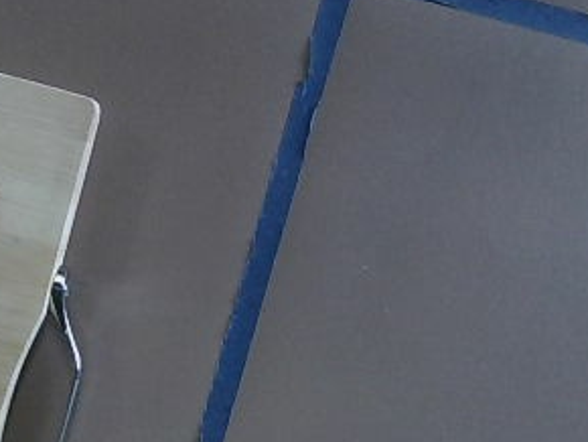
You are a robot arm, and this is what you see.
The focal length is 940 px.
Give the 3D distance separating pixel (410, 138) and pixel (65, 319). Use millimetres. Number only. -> 147
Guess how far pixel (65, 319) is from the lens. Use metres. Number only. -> 0.348
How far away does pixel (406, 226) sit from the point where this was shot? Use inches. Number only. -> 14.3
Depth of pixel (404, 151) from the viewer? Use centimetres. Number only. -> 36.2
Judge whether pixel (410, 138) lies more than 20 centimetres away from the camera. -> Yes
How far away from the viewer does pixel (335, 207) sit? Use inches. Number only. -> 14.2
